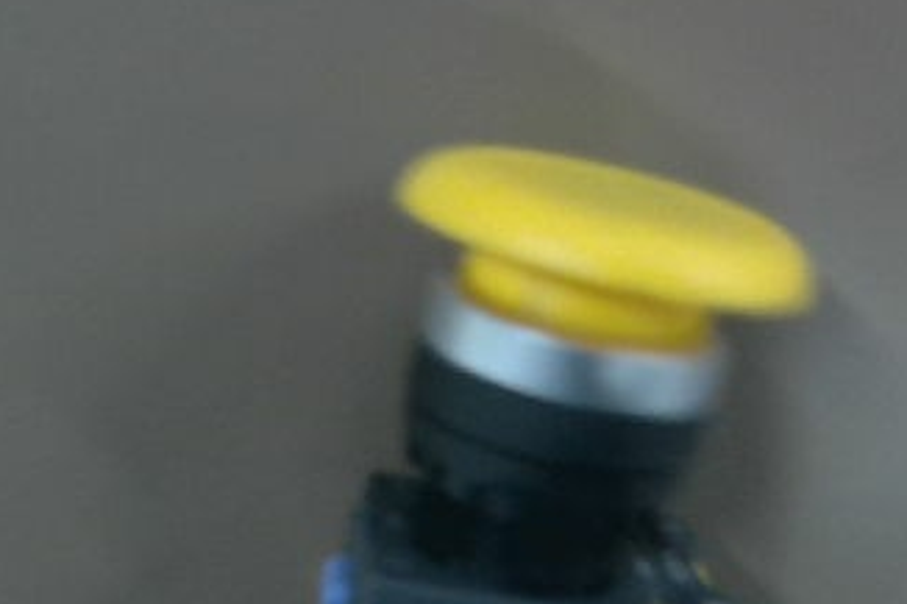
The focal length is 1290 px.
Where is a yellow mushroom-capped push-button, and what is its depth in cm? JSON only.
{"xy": [594, 251], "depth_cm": 12.1}
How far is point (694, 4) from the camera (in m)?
0.142
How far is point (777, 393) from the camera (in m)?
0.151
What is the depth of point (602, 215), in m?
0.123
